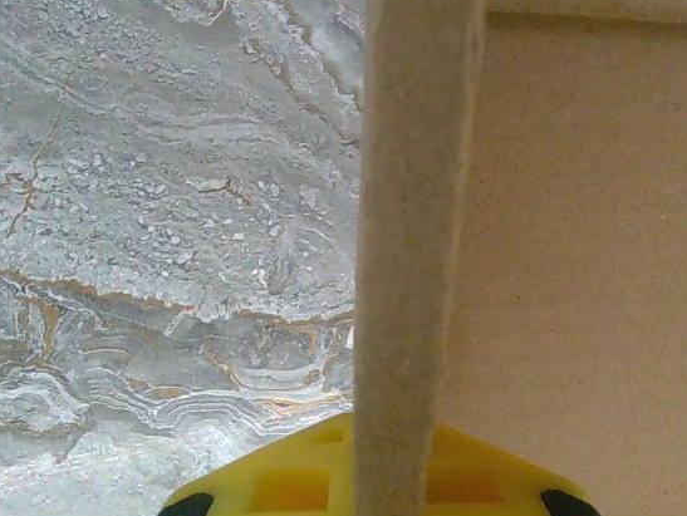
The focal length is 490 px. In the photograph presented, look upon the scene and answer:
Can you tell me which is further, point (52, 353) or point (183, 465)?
point (183, 465)

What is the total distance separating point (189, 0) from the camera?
0.17m

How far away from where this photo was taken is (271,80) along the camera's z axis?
19.4 cm

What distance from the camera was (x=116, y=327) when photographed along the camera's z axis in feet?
0.61

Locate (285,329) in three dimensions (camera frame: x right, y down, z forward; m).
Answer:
(-0.026, 0.032, 0.222)

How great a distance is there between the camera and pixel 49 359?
0.18 metres

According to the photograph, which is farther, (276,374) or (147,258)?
(276,374)

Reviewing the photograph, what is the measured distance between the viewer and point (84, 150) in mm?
168

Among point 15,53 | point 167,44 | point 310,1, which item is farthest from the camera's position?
point 310,1

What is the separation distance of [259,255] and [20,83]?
0.325 feet

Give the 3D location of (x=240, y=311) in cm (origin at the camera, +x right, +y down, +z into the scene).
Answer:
(-4.3, 2.3, 20.9)

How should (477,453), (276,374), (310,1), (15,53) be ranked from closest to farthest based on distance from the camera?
(477,453) < (15,53) < (310,1) < (276,374)

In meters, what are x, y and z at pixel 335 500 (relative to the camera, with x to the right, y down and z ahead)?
(-0.001, 0.030, 0.061)

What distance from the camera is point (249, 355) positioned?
0.22 metres

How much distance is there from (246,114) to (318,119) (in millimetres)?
31

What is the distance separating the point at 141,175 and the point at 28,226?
0.04m

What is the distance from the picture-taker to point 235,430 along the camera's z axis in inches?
8.67

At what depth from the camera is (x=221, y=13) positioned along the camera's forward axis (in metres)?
0.18

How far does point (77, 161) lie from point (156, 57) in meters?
0.04

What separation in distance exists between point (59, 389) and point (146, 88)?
112 millimetres

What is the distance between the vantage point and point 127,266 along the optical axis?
183 mm

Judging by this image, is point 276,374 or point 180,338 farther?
point 276,374
